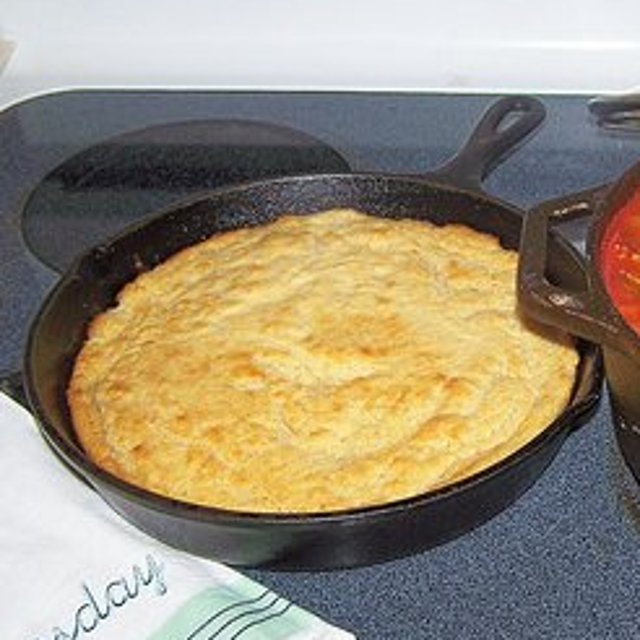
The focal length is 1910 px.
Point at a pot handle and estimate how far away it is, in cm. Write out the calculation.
Pixel: (537, 277)
Edges: (545, 204), (573, 334)
Size in the image = sqrt((573 - 545)^2 + (334 - 204)^2) = 133 px
True size: about 5.8 cm
Distance from the camera = focal length * true size / size in the image = 1910 * 5.8 / 133 = 83.3 cm
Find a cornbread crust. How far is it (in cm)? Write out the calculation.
Pixel: (318, 368)
Edges: (68, 394), (568, 342)
Size in the image = sqrt((568 - 68)^2 + (394 - 342)^2) = 503 px
True size: about 24.5 cm
Distance from the camera = focal length * true size / size in the image = 1910 * 24.5 / 503 = 93.0 cm
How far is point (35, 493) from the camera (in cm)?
88.6
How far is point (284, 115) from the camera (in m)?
1.214
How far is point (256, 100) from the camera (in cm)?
123.3
